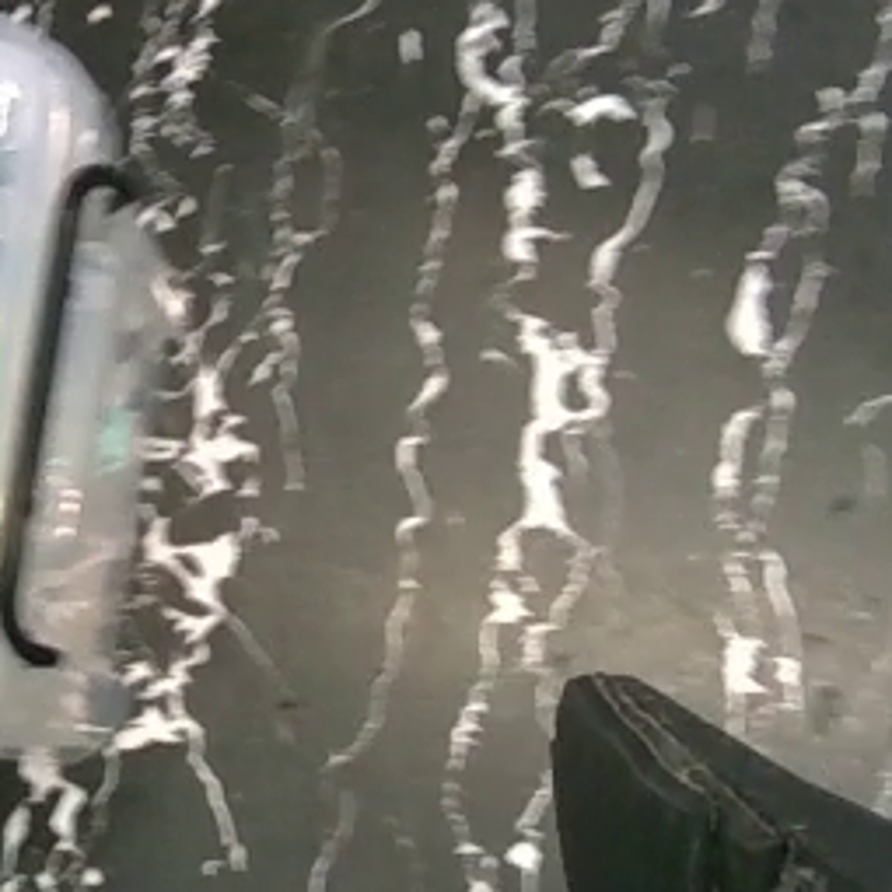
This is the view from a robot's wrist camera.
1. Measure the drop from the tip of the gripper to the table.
247mm
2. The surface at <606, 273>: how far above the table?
0mm
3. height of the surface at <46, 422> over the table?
124mm
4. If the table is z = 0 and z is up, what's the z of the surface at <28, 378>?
126mm
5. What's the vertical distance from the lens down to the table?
393mm
